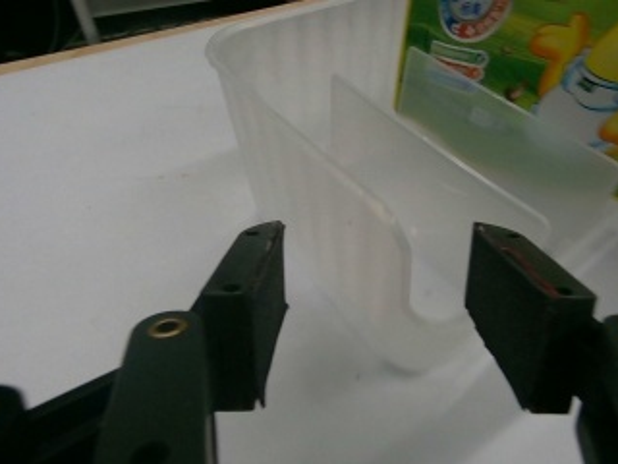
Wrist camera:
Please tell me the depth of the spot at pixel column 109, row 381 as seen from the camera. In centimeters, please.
6.6 centimeters
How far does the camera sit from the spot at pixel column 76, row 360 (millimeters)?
179 millimeters
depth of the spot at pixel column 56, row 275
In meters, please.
0.209 meters
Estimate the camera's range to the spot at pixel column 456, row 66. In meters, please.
0.235 meters
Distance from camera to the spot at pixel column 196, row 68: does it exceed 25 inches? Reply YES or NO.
NO
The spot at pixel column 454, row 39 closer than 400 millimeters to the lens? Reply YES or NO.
YES
